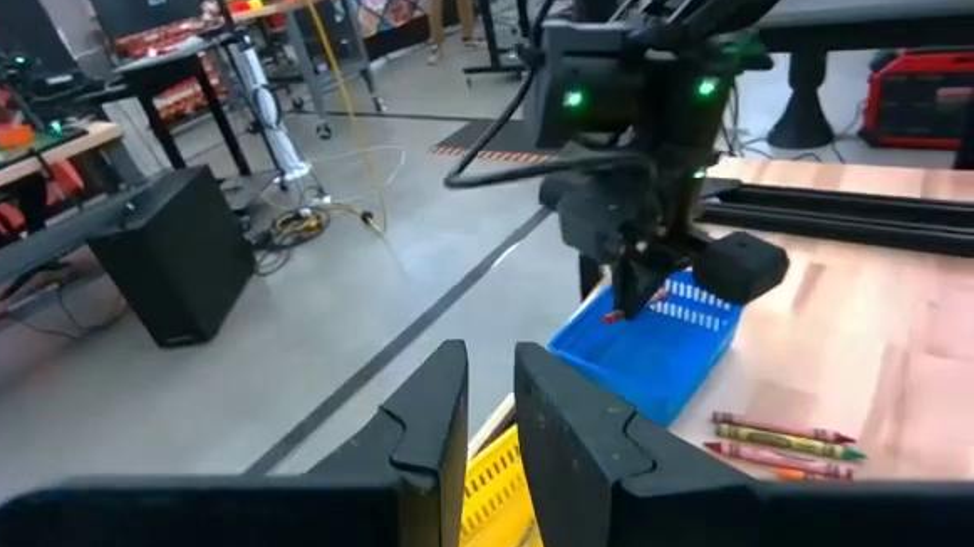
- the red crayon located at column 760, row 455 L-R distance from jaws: Right 8.7 in.
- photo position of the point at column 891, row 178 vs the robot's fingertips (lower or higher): Higher.
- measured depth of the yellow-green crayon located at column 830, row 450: 15.1 in.
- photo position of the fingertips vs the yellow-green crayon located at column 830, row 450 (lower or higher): Higher.
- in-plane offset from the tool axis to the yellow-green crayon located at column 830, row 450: Right 10.5 in / down 7.7 in.
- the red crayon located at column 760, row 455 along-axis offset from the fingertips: 9.0 in.
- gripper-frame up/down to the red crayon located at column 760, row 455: Down 8.2 in.
